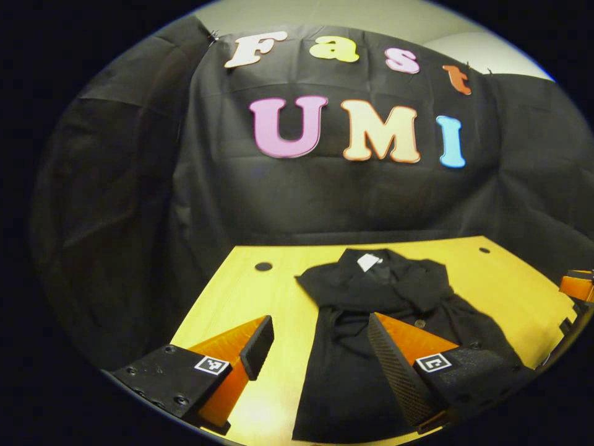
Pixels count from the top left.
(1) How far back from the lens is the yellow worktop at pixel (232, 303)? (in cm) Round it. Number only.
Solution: 38
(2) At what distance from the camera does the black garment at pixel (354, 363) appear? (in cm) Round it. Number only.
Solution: 21
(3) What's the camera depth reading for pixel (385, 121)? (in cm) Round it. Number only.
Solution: 63
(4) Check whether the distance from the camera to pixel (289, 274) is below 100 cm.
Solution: Yes.
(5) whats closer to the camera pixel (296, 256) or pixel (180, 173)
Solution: pixel (296, 256)
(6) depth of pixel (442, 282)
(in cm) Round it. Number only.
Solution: 31
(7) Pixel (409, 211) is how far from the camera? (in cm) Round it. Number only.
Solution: 76
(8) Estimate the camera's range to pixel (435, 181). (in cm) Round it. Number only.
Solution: 69
